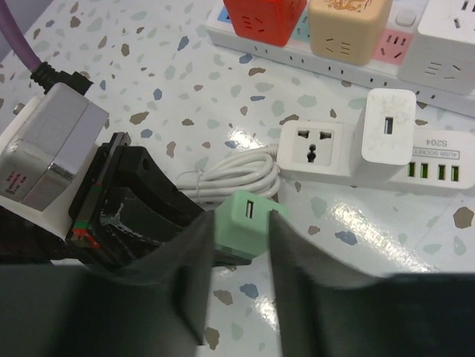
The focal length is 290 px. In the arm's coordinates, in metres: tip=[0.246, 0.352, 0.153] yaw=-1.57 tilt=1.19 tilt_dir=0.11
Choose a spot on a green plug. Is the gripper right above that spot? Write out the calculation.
Green plug: at (241, 219)
Where the gripper would land: (252, 225)
Error right in the picture: about -0.005 m
Error up in the picture: about 0.003 m
Picture right, in the arm's axes = (cos(yaw), sin(yaw)) = (cos(-1.57), sin(-1.57)) = (0.001, -1.000)
Picture up, in the arm's axes = (-sin(yaw), cos(yaw)) = (1.000, 0.001)
Move = error right * picture right + error up * picture up = -0.005 * (0.001, -1.000) + 0.003 * (1.000, 0.001) = (0.003, 0.005) m
New position = tip + move = (0.246, 0.352) + (0.003, 0.005) = (0.249, 0.357) m
Distance to move = sqrt(0.003^2 + 0.005^2) = 0.006 m
Lined up (within 0.02 m)? 0.006 < 0.02, so yes
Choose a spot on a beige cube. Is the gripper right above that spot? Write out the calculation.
Beige cube: at (346, 27)
Where the gripper would land: (252, 225)
Error right in the picture: about 0.070 m
Error up in the picture: about 0.157 m
Picture right, in the arm's axes = (cos(yaw), sin(yaw)) = (cos(-1.57), sin(-1.57)) = (0.001, -1.000)
Picture up, in the arm's axes = (-sin(yaw), cos(yaw)) = (1.000, 0.001)
Move = error right * picture right + error up * picture up = 0.070 * (0.001, -1.000) + 0.157 * (1.000, 0.001) = (0.157, -0.070) m
New position = tip + move = (0.246, 0.352) + (0.157, -0.070) = (0.403, 0.282) m
Distance to move = sqrt(0.157^2 + (-0.070)^2) = 0.172 m
Lined up (within 0.02 m)? 0.172 >= 0.02, so no
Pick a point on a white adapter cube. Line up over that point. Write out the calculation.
White adapter cube: at (439, 59)
Where the gripper would land: (252, 225)
Error right in the picture: about 0.134 m
Error up in the picture: about 0.124 m
Picture right, in the arm's axes = (cos(yaw), sin(yaw)) = (cos(-1.57), sin(-1.57)) = (0.001, -1.000)
Picture up, in the arm's axes = (-sin(yaw), cos(yaw)) = (1.000, 0.001)
Move = error right * picture right + error up * picture up = 0.134 * (0.001, -1.000) + 0.124 * (1.000, 0.001) = (0.124, -0.134) m
New position = tip + move = (0.246, 0.352) + (0.124, -0.134) = (0.370, 0.218) m
Distance to move = sqrt(0.124^2 + (-0.134)^2) = 0.183 m
Already lined up (within 0.02 m)? 0.183 >= 0.02, so no
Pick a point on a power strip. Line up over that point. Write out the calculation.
Power strip: at (378, 74)
Where the gripper would land: (252, 225)
Error right in the picture: about 0.100 m
Error up in the picture: about 0.145 m
Picture right, in the arm's axes = (cos(yaw), sin(yaw)) = (cos(-1.57), sin(-1.57)) = (0.001, -1.000)
Picture up, in the arm's axes = (-sin(yaw), cos(yaw)) = (1.000, 0.001)
Move = error right * picture right + error up * picture up = 0.100 * (0.001, -1.000) + 0.145 * (1.000, 0.001) = (0.145, -0.100) m
New position = tip + move = (0.246, 0.352) + (0.145, -0.100) = (0.391, 0.252) m
Distance to move = sqrt(0.145^2 + (-0.100)^2) = 0.176 m
Already lined up (within 0.02 m)? 0.176 >= 0.02, so no
